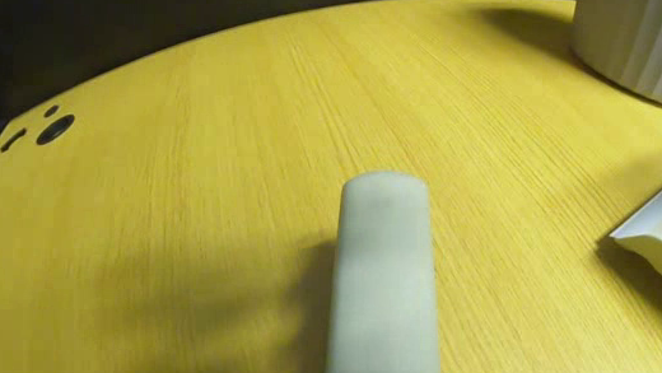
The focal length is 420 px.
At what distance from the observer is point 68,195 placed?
283 millimetres

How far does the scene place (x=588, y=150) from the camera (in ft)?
0.79

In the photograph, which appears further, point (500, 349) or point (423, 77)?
point (423, 77)

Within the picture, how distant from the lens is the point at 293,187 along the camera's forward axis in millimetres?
241

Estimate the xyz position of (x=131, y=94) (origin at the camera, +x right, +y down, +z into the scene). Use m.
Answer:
(-0.203, -0.119, 0.378)

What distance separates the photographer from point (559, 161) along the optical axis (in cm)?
23.5

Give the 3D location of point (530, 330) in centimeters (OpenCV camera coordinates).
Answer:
(9.1, 7.1, 15.8)

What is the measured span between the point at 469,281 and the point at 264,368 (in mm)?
108

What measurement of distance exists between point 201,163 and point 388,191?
172 millimetres

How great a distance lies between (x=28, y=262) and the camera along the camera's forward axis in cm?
24.1

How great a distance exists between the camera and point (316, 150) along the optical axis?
0.26 m

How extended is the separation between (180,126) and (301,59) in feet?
0.42

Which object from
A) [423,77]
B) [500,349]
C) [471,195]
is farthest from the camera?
[423,77]

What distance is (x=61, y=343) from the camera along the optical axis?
0.19m

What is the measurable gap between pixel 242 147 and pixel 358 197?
15.9 cm

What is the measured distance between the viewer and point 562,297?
167 millimetres

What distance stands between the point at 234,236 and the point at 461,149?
149mm

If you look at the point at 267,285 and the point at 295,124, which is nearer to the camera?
the point at 267,285

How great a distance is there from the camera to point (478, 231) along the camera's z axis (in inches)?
7.95

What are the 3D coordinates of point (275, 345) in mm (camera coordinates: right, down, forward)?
(-27, 81, 171)

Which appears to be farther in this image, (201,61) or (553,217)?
(201,61)

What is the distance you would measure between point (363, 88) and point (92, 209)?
0.23m

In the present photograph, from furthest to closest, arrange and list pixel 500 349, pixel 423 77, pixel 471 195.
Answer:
pixel 423 77 → pixel 471 195 → pixel 500 349
